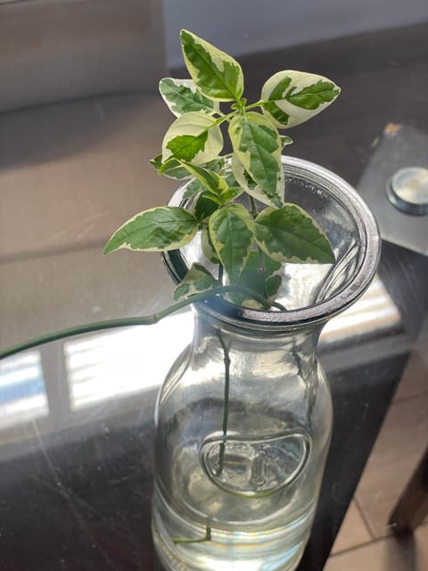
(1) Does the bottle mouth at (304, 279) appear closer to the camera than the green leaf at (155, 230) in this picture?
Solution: no
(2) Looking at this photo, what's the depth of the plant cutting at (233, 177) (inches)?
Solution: 17.3in
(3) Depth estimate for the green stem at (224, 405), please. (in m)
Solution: 0.513m
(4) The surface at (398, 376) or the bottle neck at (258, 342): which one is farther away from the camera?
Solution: the surface at (398, 376)
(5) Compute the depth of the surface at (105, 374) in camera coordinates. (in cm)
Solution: 65.7cm
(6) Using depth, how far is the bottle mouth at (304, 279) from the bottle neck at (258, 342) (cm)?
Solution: 5.2cm
